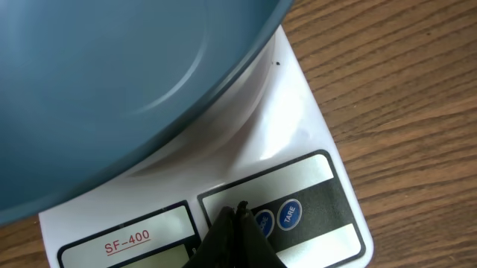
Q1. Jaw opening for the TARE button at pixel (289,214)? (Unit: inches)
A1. 0.4 inches

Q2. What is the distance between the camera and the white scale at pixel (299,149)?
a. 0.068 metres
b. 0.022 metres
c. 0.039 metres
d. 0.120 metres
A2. d

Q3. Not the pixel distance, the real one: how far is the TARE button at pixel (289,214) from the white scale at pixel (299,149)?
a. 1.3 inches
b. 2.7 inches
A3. a

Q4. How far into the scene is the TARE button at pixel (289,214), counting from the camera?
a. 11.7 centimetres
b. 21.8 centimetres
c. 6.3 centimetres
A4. a

